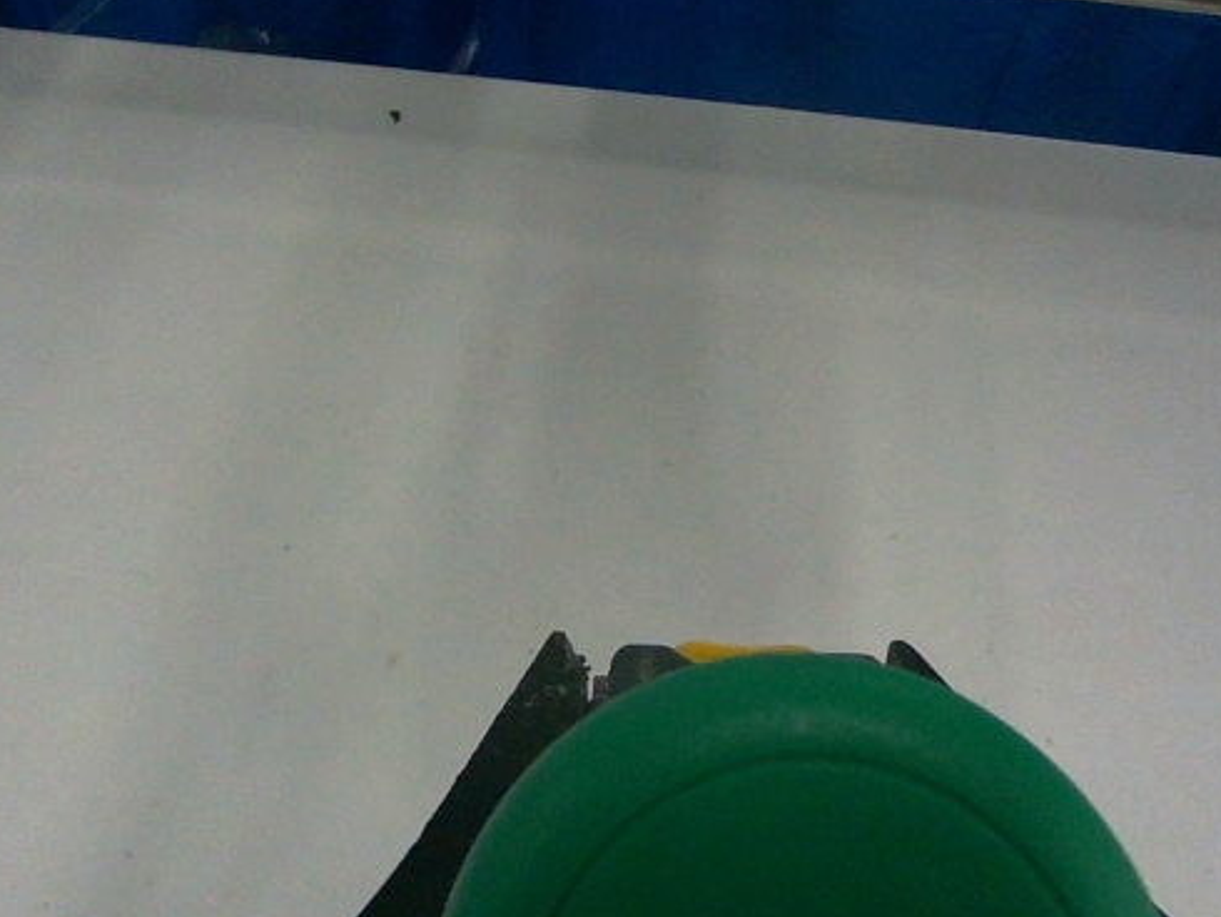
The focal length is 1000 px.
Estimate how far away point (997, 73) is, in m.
0.62
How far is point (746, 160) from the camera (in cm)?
34.6
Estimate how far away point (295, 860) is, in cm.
22.4
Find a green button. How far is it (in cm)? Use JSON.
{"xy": [806, 860], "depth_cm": 6.1}
